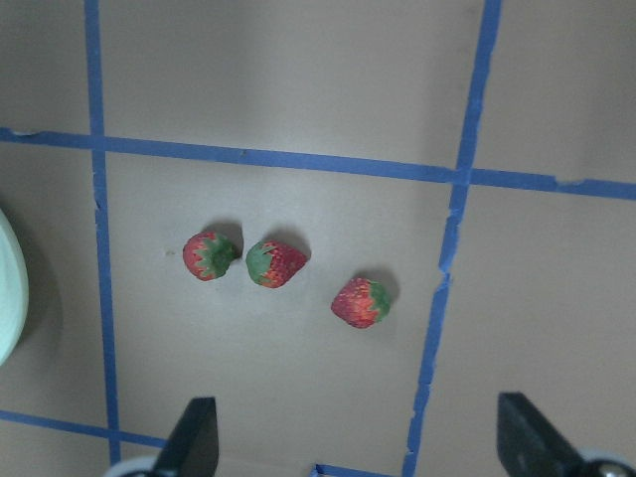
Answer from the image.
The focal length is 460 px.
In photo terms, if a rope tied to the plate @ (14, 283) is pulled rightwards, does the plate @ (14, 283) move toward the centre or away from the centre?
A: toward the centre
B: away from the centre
A
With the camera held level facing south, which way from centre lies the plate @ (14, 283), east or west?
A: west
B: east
B
